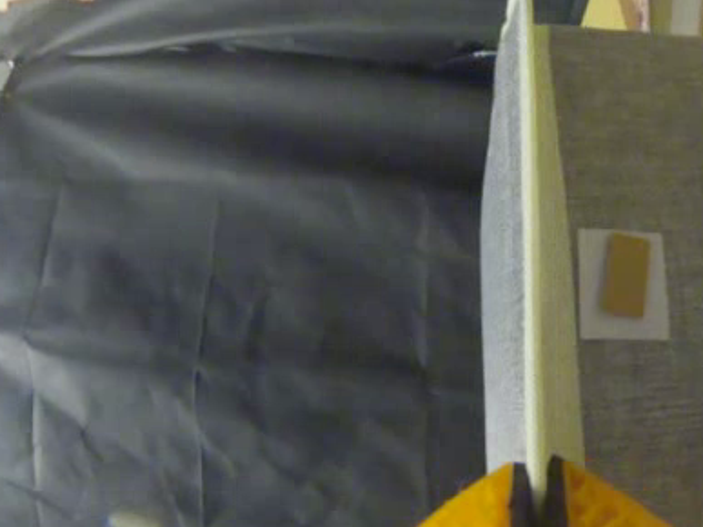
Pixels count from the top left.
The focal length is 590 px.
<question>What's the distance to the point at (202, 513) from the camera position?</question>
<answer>Depth: 917 millimetres.</answer>
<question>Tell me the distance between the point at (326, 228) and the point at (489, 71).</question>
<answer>Just about 443 millimetres.</answer>
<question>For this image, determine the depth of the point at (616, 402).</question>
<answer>167 millimetres.</answer>
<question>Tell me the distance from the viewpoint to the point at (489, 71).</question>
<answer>About 1026 millimetres from the camera.</answer>
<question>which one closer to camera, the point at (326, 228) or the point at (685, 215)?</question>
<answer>Should be the point at (685, 215).</answer>
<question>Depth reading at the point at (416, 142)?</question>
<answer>It's about 1012 millimetres away.</answer>
